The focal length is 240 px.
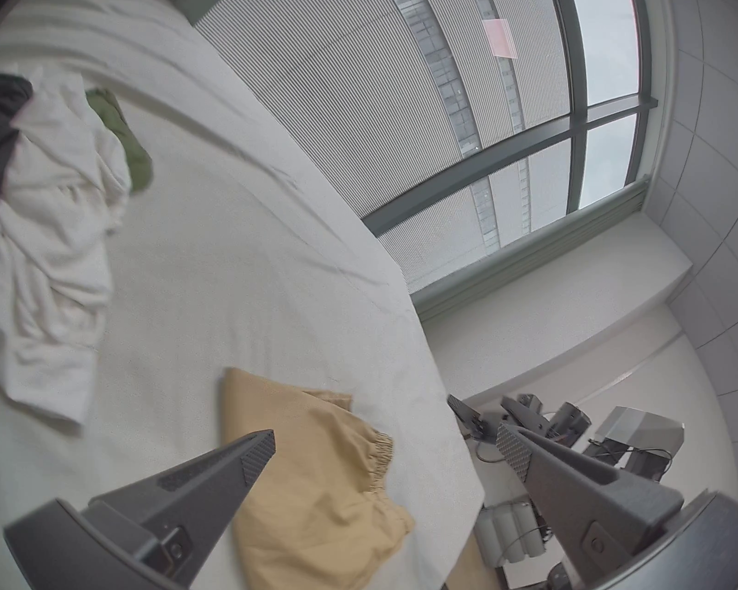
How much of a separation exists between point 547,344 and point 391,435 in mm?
1797

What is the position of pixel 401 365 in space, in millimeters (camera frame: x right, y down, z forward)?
(96, 211, 695)

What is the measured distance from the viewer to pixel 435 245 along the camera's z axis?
5.313 feet

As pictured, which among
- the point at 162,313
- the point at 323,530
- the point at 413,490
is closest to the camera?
the point at 323,530

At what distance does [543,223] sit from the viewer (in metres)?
1.65

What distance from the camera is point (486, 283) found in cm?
186.1

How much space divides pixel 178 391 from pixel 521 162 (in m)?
1.80

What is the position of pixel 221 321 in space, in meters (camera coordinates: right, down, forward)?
(-0.169, 0.028, 0.247)

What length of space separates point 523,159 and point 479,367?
156.0 cm

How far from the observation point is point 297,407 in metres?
0.24

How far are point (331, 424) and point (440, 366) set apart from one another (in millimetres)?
1851

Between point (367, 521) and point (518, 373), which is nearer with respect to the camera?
point (367, 521)

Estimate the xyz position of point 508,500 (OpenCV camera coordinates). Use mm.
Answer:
(1337, 1974, 1585)

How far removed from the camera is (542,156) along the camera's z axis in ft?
4.01

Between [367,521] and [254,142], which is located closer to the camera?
[367,521]

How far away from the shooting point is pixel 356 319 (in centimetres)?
57.2

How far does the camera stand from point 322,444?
0.23 meters

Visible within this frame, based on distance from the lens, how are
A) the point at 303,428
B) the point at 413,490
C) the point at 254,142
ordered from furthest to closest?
the point at 254,142
the point at 413,490
the point at 303,428

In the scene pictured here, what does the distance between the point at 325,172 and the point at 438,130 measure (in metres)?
0.64

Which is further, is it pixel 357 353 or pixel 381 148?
pixel 381 148

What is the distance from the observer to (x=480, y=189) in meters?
1.34

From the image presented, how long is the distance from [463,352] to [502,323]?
0.41 metres

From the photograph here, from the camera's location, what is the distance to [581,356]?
5.920ft
